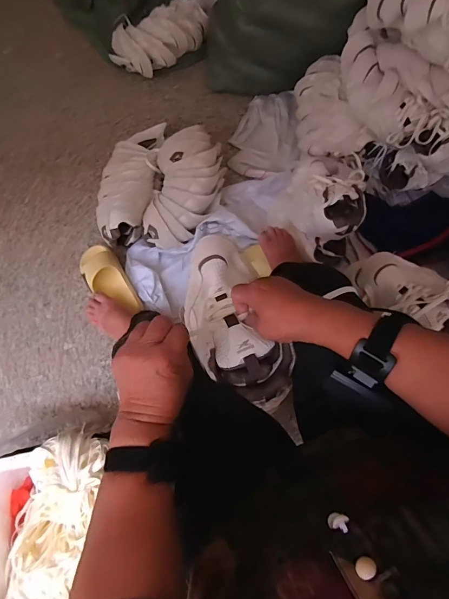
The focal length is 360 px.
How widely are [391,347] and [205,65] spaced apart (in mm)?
1280

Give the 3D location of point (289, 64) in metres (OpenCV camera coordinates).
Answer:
(0.189, -0.688, 1.031)

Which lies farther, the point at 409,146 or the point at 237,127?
the point at 237,127

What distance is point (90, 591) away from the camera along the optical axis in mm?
273

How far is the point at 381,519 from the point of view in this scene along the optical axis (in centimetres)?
21.7

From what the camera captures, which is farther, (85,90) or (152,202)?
(85,90)

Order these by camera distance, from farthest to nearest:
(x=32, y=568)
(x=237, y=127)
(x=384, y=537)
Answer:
(x=237, y=127), (x=32, y=568), (x=384, y=537)

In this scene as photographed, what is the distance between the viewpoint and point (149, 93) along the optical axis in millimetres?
1261

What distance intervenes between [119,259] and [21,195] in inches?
16.61

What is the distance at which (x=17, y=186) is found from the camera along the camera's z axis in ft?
3.64

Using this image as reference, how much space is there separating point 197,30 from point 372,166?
800 mm

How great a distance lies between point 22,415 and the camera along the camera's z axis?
2.823 ft

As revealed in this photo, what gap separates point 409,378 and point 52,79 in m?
1.55

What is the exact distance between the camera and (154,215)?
0.94 meters

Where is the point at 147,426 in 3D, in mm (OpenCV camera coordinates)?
(-77, 124, 356)

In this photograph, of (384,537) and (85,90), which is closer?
(384,537)

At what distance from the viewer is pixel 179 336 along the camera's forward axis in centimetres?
37.4

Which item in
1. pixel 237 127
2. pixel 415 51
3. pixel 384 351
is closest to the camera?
pixel 384 351

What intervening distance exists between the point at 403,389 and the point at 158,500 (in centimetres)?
24.2

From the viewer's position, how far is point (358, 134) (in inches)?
35.07

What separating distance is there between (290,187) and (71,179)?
69.0 centimetres

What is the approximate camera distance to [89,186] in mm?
1106

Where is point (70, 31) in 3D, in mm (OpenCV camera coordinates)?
(-610, -1058, 1359)
